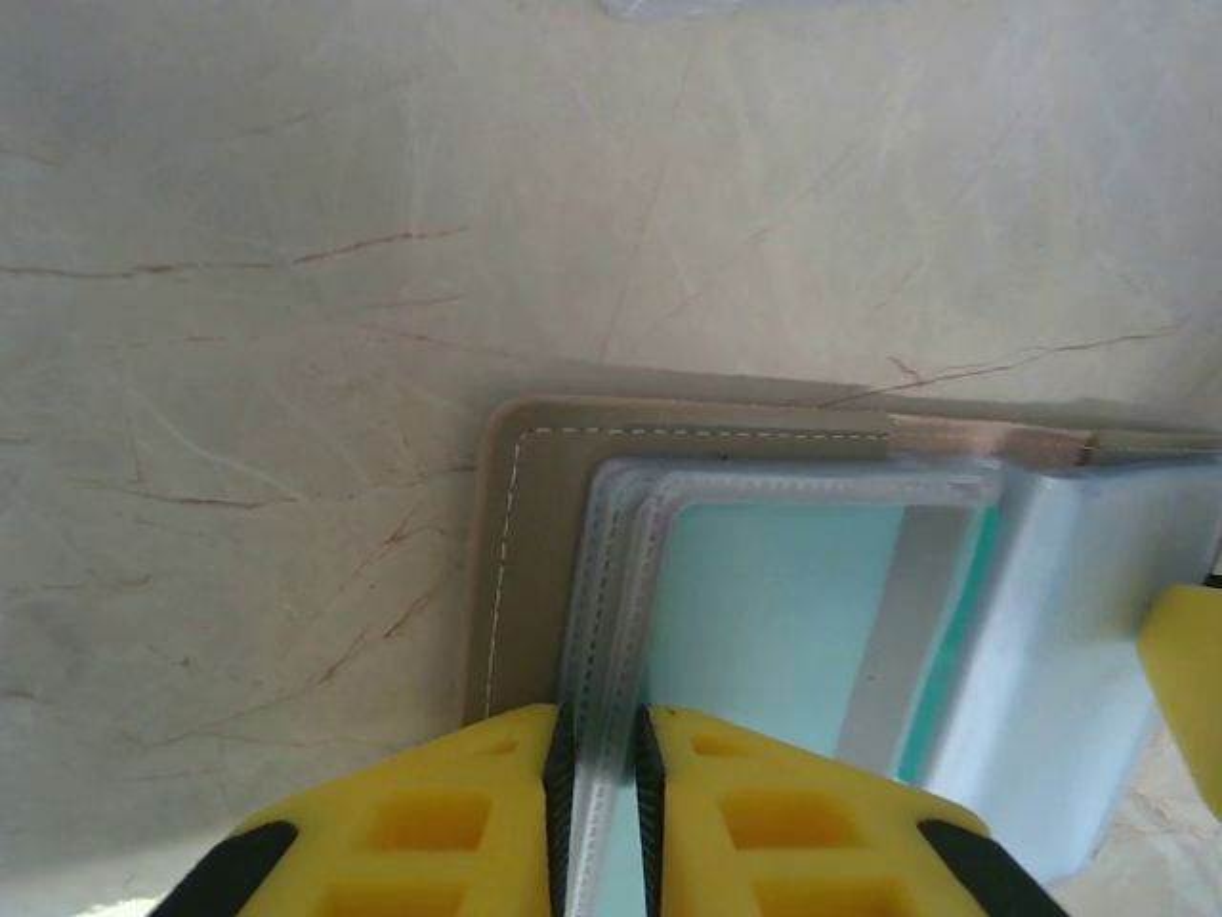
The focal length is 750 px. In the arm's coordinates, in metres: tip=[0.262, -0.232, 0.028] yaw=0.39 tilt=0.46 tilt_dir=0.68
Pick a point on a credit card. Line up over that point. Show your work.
Credit card: at (764, 633)
Going straight down, the gripper lands at: (598, 734)
Gap right in the image ~ 0.026 m
Gap up in the image ~ 0.006 m
Image right, in the arm's axes = (cos(yaw), sin(yaw)) = (cos(0.39), sin(0.39)) = (0.925, 0.380)
Image up, in the arm's axes = (-sin(yaw), cos(yaw)) = (-0.380, 0.925)
Move = gap right * image right + gap up * image up = 0.026 * (0.925, 0.380) + 0.006 * (-0.380, 0.925) = (0.022, 0.015) m
New position = tip + move = (0.262, -0.232) + (0.022, 0.015) = (0.284, -0.217) m
Length of the move = sqrt(0.022**2 + 0.015**2) = 0.027 m
Lined up already (within 0.02 m)? 0.027 >= 0.02, so no
